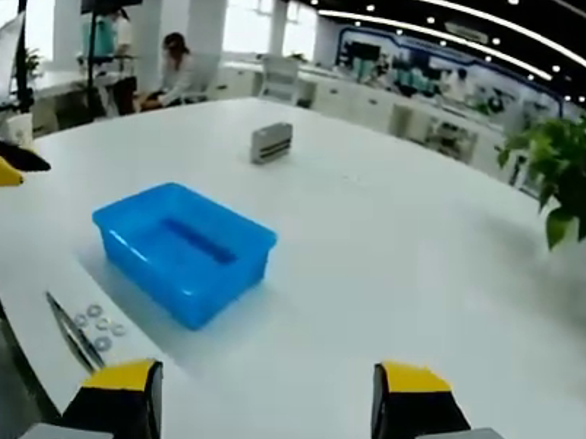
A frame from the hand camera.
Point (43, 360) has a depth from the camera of 17.2 centimeters.
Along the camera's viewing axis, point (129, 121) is 75.9 centimeters out.
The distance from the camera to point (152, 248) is 32.2 centimeters.
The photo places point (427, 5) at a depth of 395.1 centimeters.
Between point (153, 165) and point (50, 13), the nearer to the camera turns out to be point (153, 165).
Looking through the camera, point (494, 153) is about 210.7 centimeters away.
